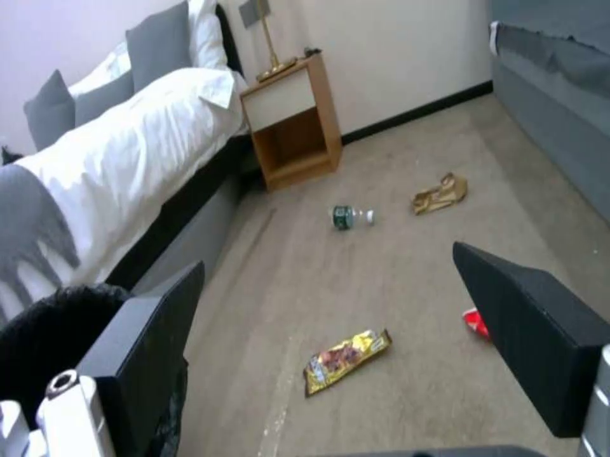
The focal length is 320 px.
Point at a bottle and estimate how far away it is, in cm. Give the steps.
Position in the image: (350, 217)
Endpoints: (331, 217), (374, 219)
Size in pixels = sqrt((374 - 331)^2 + (219 - 217)^2) = 43 px
True size: about 15.3 cm
Depth = focal length * true size / size in pixels = 320 * 15.3 / 43 = 113.9 cm
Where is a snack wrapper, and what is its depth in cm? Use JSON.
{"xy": [347, 360], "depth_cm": 70.0}
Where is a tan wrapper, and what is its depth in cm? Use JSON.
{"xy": [440, 194], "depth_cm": 102.0}
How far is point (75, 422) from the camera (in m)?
0.061
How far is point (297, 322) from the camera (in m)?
0.882
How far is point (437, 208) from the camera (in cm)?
102.6
